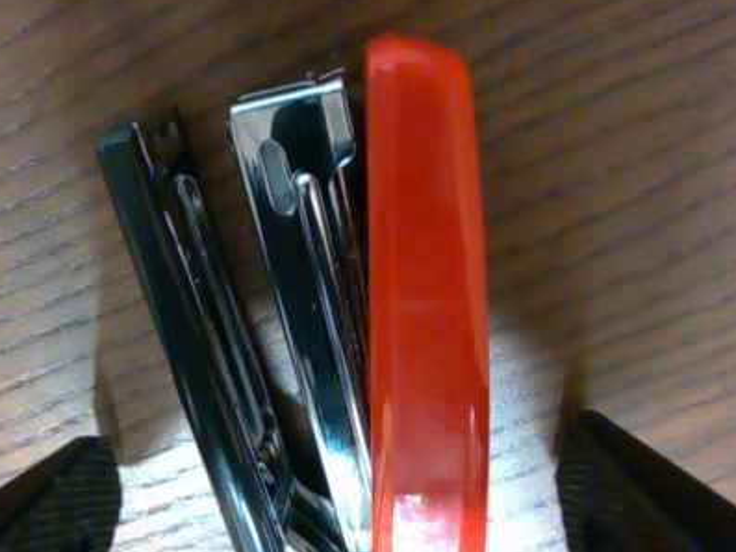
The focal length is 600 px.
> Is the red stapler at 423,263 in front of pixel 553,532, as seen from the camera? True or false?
true
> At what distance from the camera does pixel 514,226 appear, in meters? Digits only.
0.086
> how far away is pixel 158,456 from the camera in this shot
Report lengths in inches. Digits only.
3.9
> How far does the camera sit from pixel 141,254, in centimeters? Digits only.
7.4
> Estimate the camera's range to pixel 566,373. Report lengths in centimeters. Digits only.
9.6
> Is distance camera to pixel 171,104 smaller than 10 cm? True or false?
true
